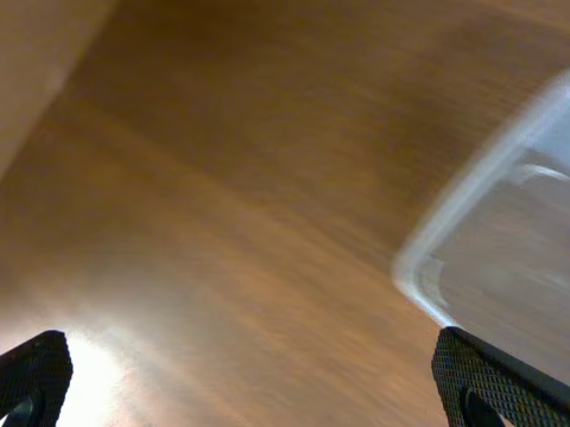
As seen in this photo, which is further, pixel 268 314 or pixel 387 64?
pixel 387 64

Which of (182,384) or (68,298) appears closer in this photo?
(182,384)

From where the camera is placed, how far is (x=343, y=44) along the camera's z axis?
0.402 meters

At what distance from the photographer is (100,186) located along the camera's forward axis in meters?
0.422

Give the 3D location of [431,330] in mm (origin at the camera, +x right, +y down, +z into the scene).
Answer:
(121, 97, 330)

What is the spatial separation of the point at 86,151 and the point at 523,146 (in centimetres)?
44.8

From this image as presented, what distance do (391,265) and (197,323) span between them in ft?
0.620

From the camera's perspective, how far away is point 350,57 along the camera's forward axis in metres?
0.397

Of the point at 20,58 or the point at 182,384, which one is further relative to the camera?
the point at 20,58

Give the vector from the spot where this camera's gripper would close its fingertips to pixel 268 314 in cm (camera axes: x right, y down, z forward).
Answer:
(-0.7, 6.0, 26.2)

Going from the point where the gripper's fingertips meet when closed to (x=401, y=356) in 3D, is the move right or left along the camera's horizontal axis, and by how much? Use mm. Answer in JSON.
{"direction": "right", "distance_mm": 105}

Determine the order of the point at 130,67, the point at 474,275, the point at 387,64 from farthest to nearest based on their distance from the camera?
the point at 130,67 → the point at 387,64 → the point at 474,275

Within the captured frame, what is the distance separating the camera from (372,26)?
40.0cm

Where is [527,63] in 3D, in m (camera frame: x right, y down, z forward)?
(0.218, -0.135, 0.362)

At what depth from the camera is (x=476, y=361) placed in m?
0.081

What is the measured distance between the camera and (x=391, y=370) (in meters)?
0.328

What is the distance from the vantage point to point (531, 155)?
1.129 feet

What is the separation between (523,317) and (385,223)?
0.129 metres

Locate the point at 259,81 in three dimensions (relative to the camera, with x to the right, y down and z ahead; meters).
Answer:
(-0.028, -0.142, 0.412)

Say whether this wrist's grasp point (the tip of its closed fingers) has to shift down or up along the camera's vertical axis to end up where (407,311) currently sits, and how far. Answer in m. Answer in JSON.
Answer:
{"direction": "down", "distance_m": 0.049}

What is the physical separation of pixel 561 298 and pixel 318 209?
0.672 ft

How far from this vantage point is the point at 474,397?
0.277 feet

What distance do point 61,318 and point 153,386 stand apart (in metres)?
0.132

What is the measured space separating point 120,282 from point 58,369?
1.089ft

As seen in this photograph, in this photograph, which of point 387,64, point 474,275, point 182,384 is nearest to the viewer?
point 474,275

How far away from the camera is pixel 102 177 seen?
0.425 meters

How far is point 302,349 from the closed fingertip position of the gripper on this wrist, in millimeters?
266
